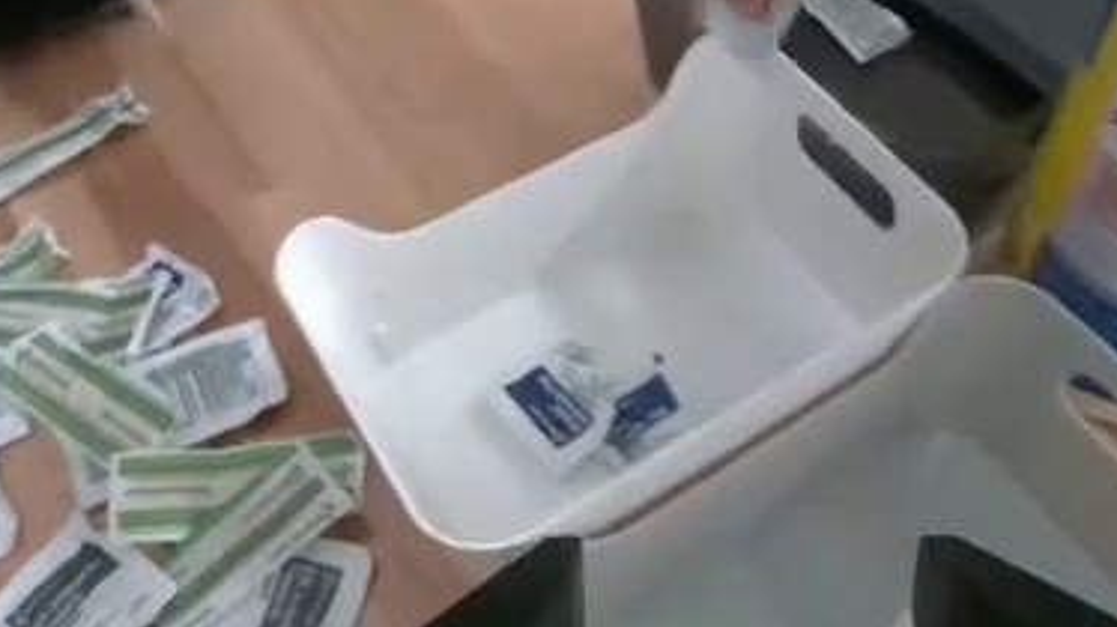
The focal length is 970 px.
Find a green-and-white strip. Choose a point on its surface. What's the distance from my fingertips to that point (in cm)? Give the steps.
Where the fingertips would meet: at (766, 568), depth ≈ 10.9 cm
Green-and-white strip: at (106, 410), depth ≈ 36.3 cm
Ahead = object depth - fingertip depth = 36.3 - 10.9 = 25.4 cm
Right of the fingertips ≈ -22.5 cm
Down from the fingertips ≈ -1.6 cm
Total distance = √(ahead² + right² + down²) = √(25.4² + (-22.5)² + (-1.6)²) = 34.0 cm
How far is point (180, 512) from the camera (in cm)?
34.1
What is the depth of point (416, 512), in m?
0.260
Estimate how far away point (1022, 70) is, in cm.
43.1
